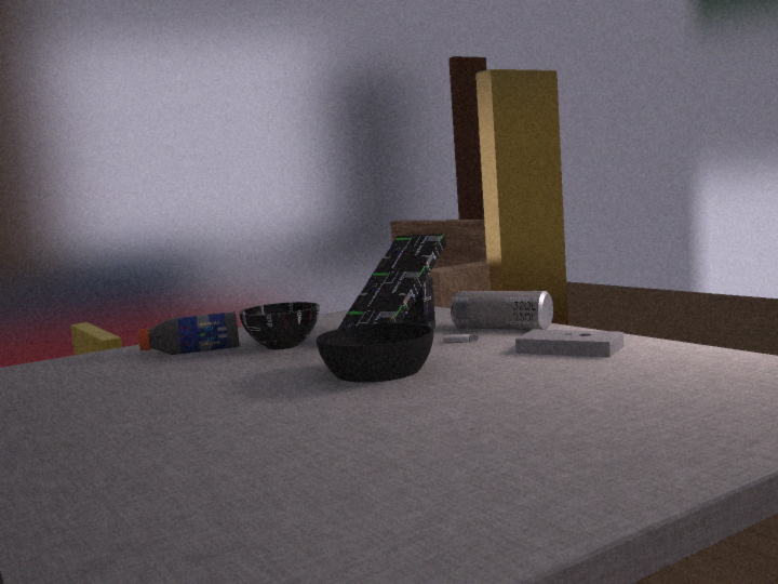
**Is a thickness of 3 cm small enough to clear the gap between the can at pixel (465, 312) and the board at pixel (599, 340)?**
Yes.

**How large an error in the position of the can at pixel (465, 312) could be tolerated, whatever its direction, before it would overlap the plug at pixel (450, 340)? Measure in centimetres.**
6 cm.

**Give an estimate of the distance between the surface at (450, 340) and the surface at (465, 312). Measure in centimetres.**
8 cm.

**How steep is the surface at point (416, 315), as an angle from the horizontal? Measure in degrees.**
90°.

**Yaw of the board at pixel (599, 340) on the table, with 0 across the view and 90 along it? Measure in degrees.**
31°.

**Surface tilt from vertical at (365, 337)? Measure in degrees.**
17°.

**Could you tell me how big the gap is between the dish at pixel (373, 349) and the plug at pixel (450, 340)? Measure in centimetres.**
10 cm.

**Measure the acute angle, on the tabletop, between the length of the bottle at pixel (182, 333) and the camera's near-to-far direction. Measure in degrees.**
77°.

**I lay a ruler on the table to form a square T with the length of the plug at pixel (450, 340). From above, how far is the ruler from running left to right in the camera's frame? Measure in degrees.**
82°.

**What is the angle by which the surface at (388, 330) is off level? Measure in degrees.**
80°.

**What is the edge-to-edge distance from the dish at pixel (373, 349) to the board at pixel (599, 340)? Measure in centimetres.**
11 cm.

